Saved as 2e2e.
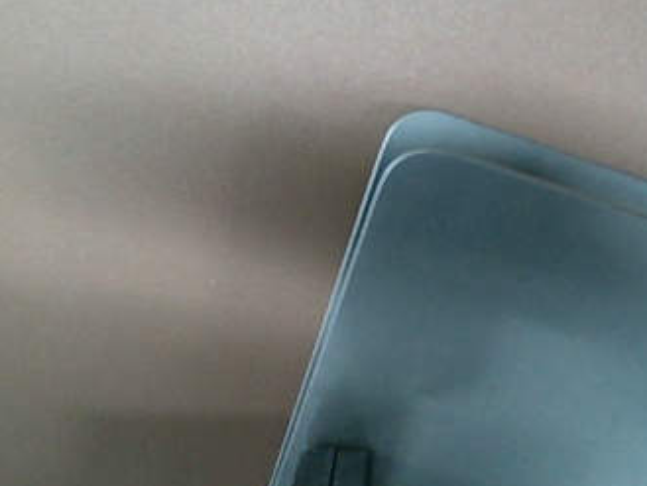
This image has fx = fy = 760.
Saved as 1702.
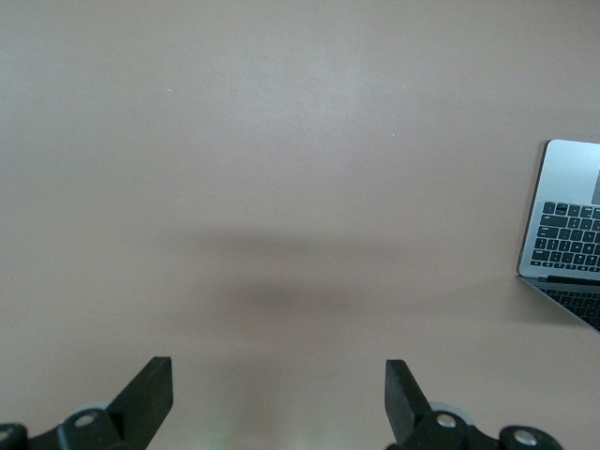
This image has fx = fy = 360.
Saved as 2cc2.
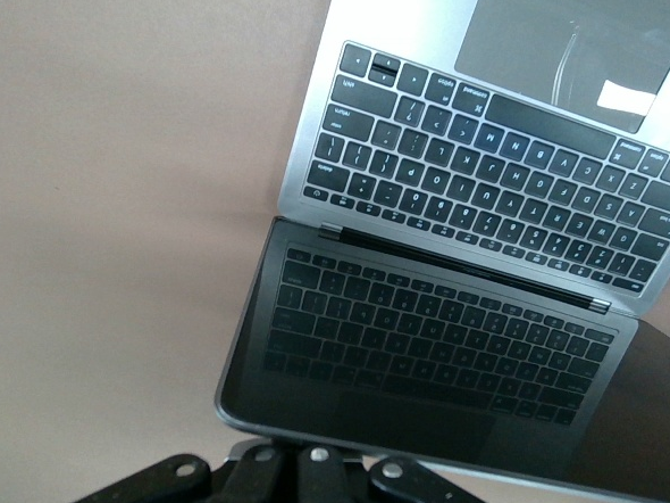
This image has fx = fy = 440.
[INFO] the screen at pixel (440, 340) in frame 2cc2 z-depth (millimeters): 223
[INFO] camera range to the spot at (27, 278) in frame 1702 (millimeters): 571
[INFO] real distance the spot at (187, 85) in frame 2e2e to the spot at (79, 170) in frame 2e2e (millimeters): 32
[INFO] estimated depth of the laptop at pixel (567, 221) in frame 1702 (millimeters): 549
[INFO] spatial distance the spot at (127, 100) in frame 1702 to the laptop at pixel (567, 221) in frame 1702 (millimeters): 680
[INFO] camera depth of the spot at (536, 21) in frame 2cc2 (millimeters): 271
